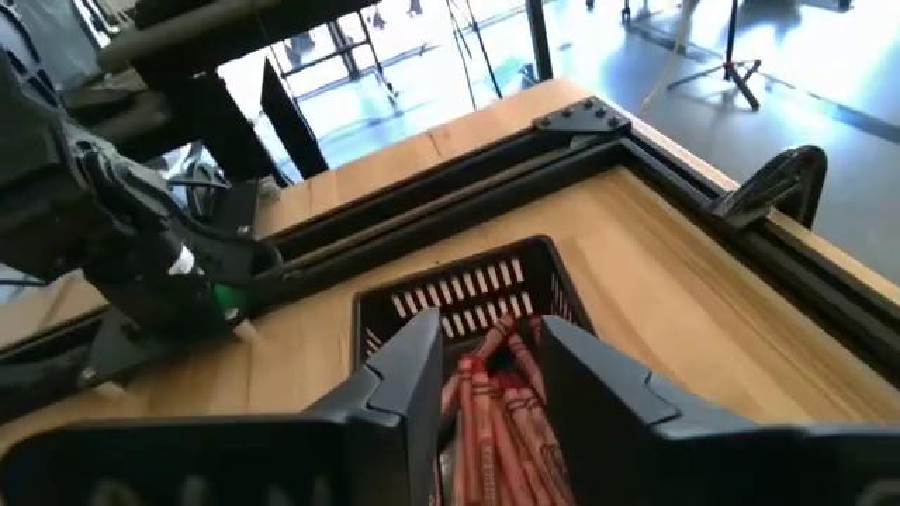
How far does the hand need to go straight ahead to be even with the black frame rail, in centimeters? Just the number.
27
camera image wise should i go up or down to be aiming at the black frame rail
up
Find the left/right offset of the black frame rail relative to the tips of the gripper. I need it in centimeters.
right: 9
